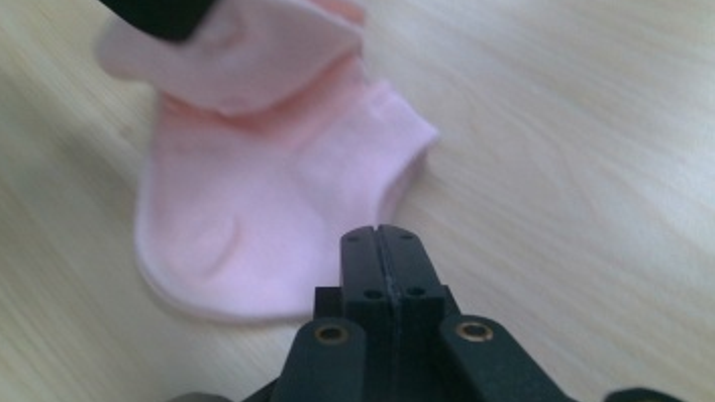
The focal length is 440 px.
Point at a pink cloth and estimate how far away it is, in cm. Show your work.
Pixel: (289, 142)
Endpoints: (141, 179), (427, 124)
Apparent size = √((427 - 141)² + (179 - 124)²) = 291 px
True size ≈ 9.9 cm
Distance = focal length × true size / apparent size = 440 × 9.9 / 291 = 15.0 cm
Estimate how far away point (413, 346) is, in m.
0.075
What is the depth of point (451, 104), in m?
0.172
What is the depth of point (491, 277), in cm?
13.2
